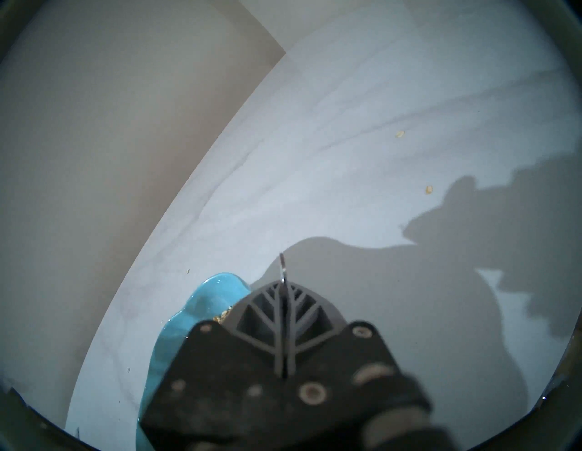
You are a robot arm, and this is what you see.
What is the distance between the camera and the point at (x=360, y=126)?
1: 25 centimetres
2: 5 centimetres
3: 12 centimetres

1

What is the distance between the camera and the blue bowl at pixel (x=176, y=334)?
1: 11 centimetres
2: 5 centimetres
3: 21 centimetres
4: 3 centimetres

3

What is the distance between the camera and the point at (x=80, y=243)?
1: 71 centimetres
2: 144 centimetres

1

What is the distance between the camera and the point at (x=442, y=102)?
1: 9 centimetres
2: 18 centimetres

2

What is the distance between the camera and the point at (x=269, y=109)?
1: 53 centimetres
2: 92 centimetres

1

